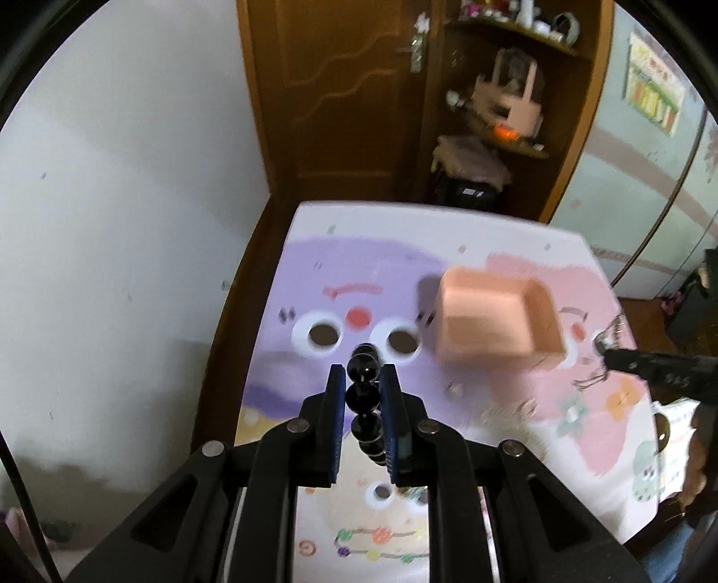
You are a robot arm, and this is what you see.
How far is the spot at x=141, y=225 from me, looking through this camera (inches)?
21.9
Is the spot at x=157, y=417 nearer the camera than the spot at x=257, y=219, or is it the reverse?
spot at x=157, y=417
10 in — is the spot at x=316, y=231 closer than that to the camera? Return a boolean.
false
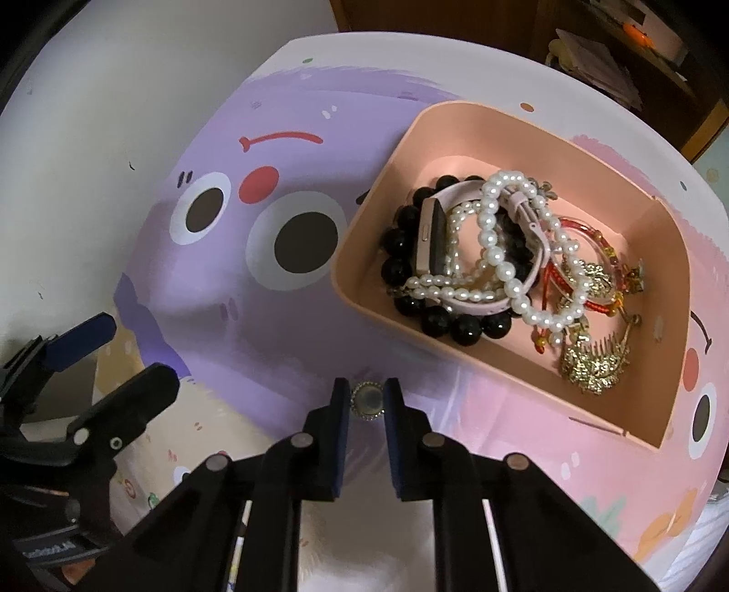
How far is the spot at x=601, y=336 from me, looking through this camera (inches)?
4.6
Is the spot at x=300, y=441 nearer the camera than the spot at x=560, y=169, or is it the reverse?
spot at x=300, y=441
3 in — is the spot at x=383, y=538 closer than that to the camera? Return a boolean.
false
